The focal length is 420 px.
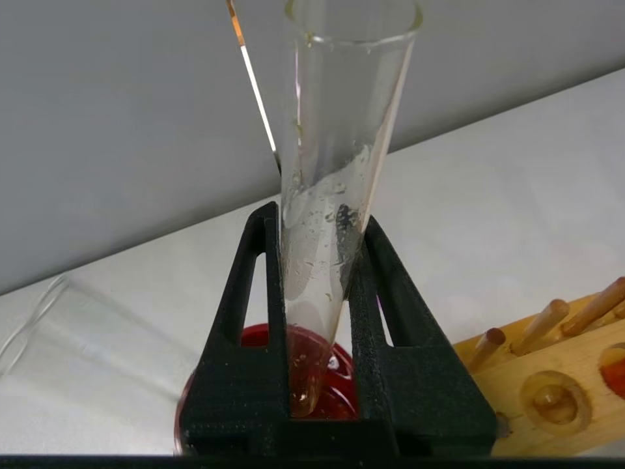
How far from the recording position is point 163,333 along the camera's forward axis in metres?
0.290

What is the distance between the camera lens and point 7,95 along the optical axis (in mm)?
210

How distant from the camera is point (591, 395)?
16.0cm

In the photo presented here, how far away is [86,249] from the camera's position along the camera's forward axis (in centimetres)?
32.3

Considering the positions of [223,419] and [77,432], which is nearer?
[223,419]

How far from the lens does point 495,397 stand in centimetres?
16.3

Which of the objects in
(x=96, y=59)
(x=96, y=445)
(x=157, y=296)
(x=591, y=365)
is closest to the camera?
(x=591, y=365)

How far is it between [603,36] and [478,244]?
19.2 cm

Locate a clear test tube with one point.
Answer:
[342,98]

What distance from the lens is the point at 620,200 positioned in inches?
11.64

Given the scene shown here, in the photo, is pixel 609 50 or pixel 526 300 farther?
pixel 609 50

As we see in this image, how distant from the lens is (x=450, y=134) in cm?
34.5

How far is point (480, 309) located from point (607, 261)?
0.274 feet

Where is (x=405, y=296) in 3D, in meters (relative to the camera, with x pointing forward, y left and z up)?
(0.096, -0.020, -0.014)

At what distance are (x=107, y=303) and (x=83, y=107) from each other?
0.492ft

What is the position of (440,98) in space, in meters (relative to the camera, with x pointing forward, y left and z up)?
(0.328, -0.096, 0.103)

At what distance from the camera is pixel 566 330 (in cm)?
19.8

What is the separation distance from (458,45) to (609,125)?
0.134m
